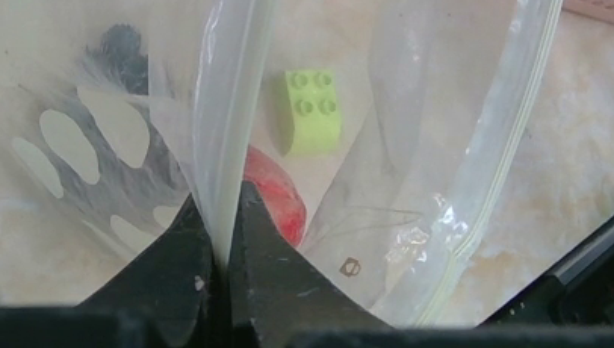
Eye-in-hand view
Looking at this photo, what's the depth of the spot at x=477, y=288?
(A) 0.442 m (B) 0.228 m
(A) 0.442 m
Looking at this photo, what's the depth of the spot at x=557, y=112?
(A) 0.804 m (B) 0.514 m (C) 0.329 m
(B) 0.514 m
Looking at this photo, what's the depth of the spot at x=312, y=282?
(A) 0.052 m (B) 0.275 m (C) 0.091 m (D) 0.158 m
(C) 0.091 m
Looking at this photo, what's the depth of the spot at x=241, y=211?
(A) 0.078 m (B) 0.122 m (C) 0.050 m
(B) 0.122 m
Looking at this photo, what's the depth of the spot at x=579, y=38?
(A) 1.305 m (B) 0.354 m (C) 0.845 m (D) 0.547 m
(D) 0.547 m
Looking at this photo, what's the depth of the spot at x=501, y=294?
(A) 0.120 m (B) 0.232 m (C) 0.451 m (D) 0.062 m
(C) 0.451 m
